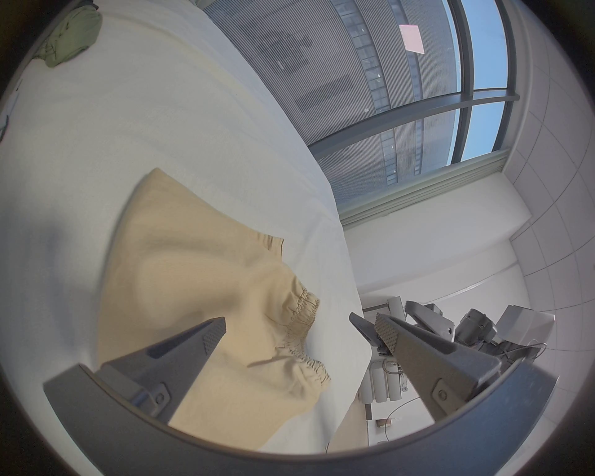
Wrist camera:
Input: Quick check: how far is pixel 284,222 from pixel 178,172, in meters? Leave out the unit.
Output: 0.221
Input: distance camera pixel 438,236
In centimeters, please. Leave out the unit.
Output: 145.1
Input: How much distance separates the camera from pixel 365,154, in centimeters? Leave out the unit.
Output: 125.3
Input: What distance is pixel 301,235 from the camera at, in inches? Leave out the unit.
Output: 15.6
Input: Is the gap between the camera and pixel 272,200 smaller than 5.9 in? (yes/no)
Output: no
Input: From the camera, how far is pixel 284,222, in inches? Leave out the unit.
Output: 13.1
